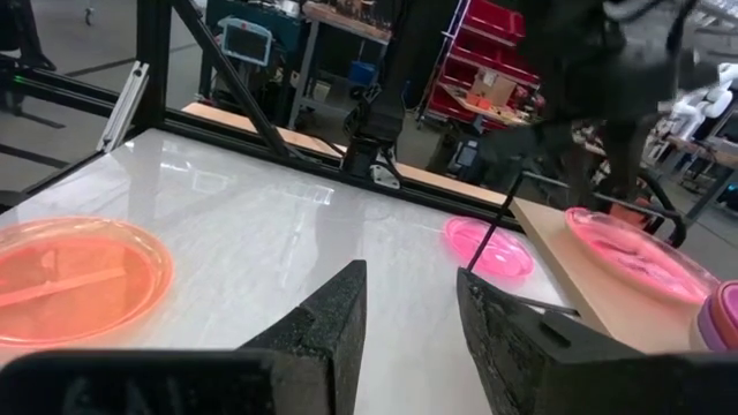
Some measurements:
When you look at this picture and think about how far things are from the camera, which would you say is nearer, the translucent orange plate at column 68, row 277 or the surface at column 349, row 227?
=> The translucent orange plate at column 68, row 277.
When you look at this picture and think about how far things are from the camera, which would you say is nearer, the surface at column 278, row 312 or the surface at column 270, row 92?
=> The surface at column 278, row 312.
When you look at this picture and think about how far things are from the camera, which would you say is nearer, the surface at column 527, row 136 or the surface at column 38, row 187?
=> The surface at column 527, row 136.
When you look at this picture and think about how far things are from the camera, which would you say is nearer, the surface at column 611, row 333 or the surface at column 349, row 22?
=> The surface at column 611, row 333.
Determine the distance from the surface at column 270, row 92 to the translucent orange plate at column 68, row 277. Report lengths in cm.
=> ~250.2 centimetres.
